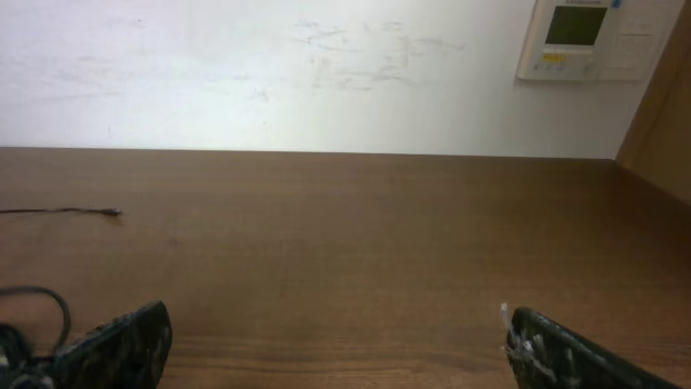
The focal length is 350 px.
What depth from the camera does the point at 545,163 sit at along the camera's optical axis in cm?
62.9

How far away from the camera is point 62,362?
61 mm

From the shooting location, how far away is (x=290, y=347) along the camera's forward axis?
28.1cm

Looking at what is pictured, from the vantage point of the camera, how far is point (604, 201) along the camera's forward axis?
1.685 ft

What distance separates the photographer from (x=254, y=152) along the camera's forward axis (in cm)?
61.2

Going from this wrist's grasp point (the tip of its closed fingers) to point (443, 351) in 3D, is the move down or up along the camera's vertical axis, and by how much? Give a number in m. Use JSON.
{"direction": "down", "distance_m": 0.093}

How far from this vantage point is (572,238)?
0.43m

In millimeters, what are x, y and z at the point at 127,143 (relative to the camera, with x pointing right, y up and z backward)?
(-372, 88, -603)

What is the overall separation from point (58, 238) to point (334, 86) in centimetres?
42.0

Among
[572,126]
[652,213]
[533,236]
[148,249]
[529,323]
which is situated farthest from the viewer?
[572,126]

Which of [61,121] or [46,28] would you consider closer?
[46,28]

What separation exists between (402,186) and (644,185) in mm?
406

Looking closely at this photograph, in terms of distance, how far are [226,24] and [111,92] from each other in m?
0.22

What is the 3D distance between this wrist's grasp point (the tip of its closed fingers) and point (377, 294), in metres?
0.25

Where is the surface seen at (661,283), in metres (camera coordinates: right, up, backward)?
(0.335, -0.094, -0.365)

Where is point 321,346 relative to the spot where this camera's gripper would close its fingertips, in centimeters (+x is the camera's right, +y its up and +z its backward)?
(-1.7, -8.9, -18.9)

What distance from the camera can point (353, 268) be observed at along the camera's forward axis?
0.36m

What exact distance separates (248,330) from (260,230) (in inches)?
5.58

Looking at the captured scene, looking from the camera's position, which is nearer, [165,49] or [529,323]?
[529,323]

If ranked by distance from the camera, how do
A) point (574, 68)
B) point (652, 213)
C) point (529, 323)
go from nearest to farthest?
point (529, 323) → point (652, 213) → point (574, 68)

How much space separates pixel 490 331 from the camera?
303mm

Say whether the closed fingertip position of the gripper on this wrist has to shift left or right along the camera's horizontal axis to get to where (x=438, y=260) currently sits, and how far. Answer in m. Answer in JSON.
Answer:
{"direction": "right", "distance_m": 0.105}

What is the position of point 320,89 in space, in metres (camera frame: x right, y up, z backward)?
(-0.036, 0.171, -0.573)

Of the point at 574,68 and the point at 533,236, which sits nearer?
the point at 533,236

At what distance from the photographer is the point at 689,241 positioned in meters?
0.43

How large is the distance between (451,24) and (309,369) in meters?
0.51

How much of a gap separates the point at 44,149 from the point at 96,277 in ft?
1.30
